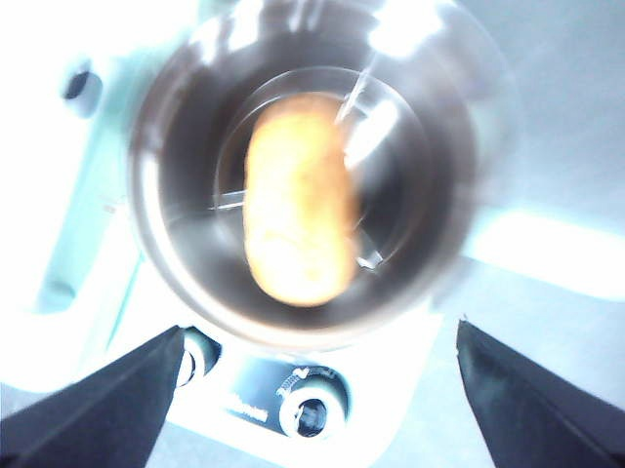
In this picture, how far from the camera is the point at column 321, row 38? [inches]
Around 7.9 in.
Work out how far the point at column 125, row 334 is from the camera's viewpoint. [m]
Around 0.278 m.
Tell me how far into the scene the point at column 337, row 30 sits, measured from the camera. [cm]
Around 19.6 cm.
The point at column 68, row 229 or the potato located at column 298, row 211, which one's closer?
The potato located at column 298, row 211.
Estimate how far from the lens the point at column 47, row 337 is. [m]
Around 0.247 m.
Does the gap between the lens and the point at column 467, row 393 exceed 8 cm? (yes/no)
Yes.
